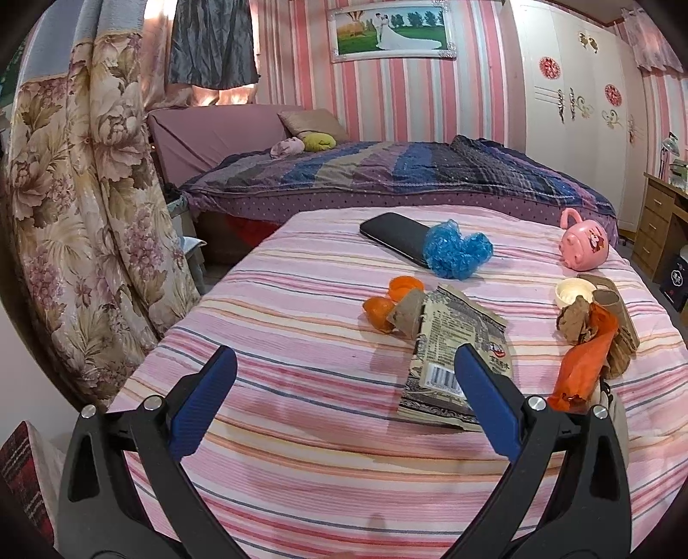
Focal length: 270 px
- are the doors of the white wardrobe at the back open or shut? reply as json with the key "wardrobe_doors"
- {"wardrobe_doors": "shut"}
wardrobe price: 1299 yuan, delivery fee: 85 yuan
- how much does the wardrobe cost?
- 1299 yuan
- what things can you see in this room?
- there's a striped cloth with a crumpled blue plastic bag, a flat black object, a printed packet, some orange items and a pink container on it, plus a bed with pillows, floral curtains, a white wardrobe, a wooden desk and a framed wedding picture.
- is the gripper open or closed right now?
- the gripper is open, with its two fingers spread wide apart.
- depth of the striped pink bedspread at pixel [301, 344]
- 24.1 centimeters.
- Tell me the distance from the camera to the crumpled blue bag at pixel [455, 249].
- 30.2 centimeters.
